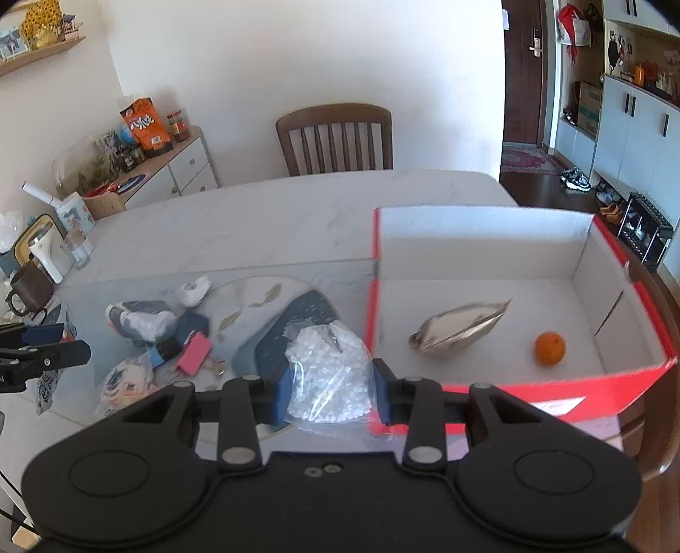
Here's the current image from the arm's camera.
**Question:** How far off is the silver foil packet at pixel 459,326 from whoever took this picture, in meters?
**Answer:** 0.273m.

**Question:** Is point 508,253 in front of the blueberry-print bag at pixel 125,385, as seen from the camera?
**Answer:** No.

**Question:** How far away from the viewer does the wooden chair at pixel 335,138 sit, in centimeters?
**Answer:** 116.4cm.

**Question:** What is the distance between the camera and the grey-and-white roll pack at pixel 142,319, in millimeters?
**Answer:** 340mm.

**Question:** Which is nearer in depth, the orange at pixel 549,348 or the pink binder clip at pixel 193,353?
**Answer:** The orange.

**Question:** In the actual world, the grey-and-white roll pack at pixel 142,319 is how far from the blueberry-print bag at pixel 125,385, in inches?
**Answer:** 3.5in.

